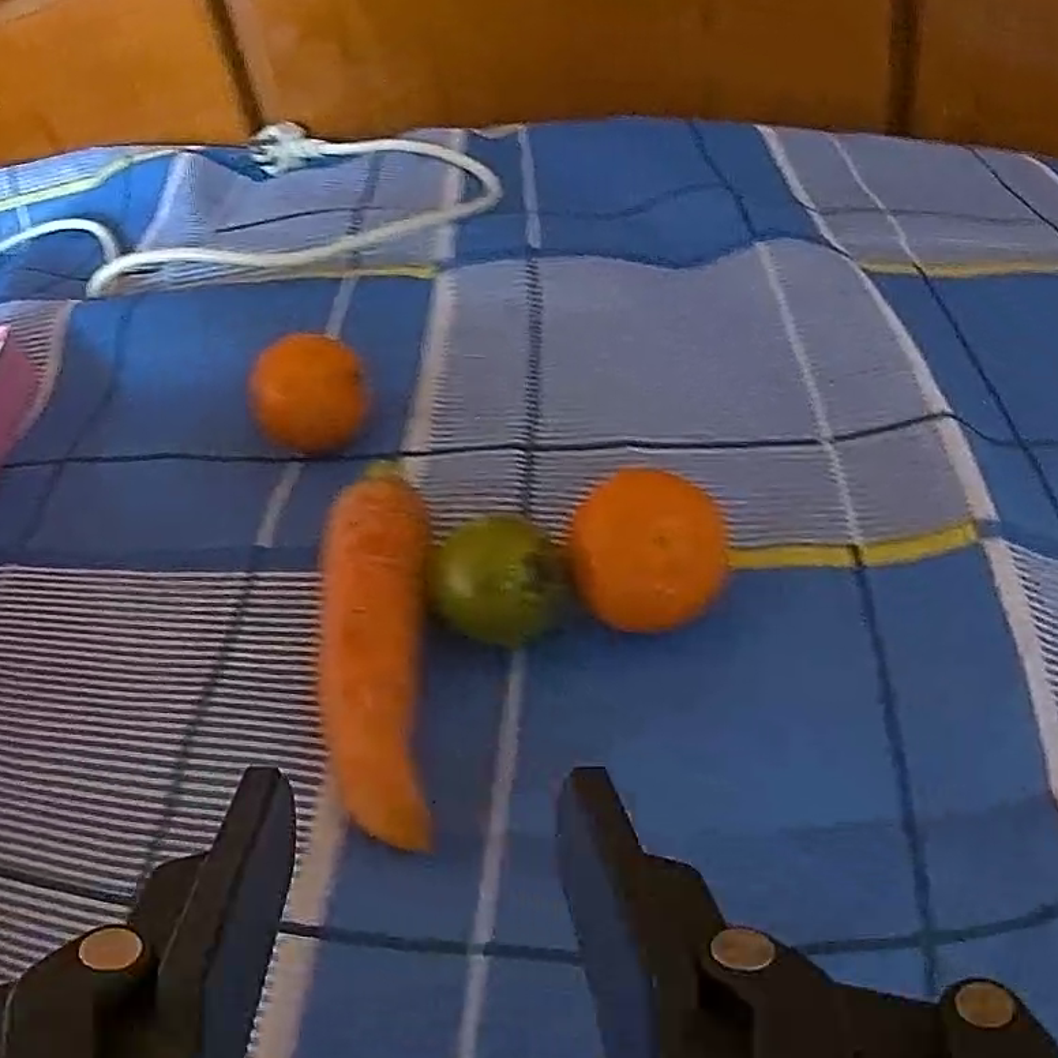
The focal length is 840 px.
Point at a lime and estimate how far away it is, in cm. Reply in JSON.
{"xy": [496, 580], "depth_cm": 19.3}
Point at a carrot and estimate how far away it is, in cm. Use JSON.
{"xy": [374, 646], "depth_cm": 19.2}
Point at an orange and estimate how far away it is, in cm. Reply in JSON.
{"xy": [645, 548], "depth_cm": 18.8}
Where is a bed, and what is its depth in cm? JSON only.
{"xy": [1053, 456], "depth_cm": 21.4}
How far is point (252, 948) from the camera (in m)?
0.088
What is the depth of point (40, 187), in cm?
46.5
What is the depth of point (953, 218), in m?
0.310
